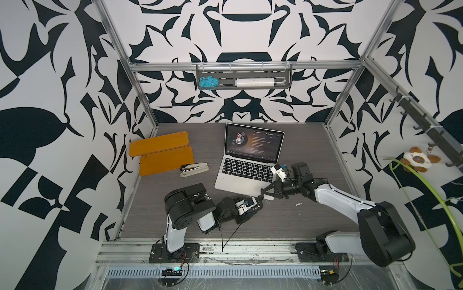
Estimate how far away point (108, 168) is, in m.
0.828
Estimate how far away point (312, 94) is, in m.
1.099
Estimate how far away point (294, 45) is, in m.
0.881
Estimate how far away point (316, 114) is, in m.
1.221
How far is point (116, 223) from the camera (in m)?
0.869
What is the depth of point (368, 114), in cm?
91.6
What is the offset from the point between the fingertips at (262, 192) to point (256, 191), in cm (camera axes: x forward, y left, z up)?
10.3, 0.9, -2.2
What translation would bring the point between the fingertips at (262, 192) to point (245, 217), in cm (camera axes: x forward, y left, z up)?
-1.6, 7.4, -10.4
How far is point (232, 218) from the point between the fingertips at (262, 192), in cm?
16.9
